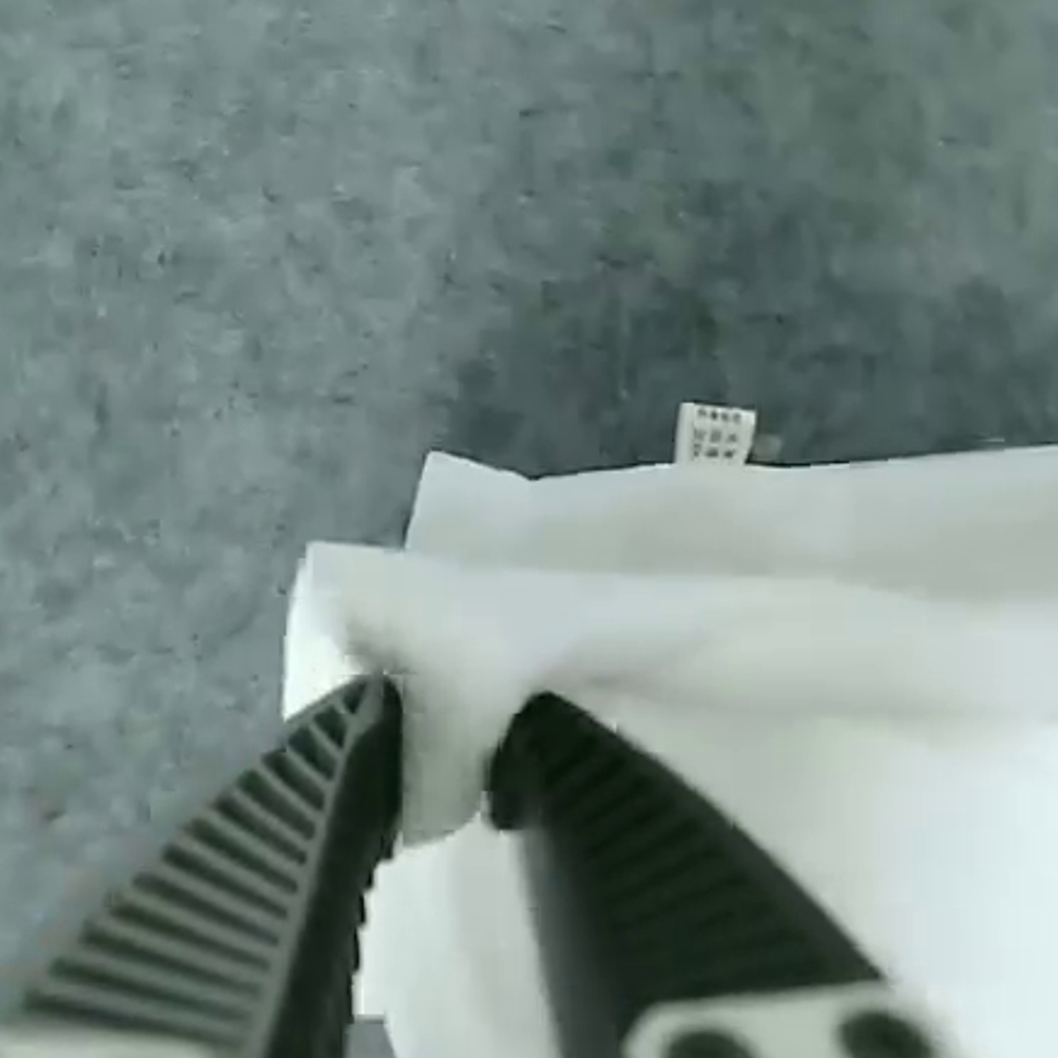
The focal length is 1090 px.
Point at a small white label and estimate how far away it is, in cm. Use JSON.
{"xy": [712, 433], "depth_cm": 21.5}
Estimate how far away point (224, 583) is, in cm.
20.9
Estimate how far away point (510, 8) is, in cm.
20.7
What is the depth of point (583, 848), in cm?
10.0
